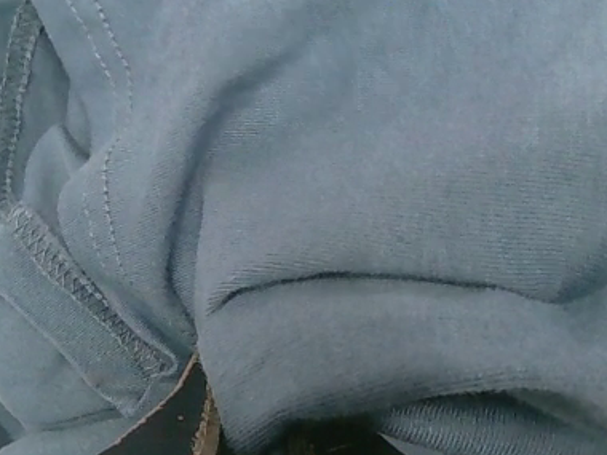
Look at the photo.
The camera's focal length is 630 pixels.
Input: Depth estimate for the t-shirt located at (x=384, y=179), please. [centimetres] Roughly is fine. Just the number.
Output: 10
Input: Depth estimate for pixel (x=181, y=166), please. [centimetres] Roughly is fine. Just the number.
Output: 11
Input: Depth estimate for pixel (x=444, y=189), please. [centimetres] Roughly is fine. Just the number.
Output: 10
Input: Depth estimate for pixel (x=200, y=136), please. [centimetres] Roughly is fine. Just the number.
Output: 11
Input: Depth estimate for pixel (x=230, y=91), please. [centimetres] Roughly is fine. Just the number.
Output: 11
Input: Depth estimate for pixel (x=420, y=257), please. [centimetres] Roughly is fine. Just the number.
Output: 10
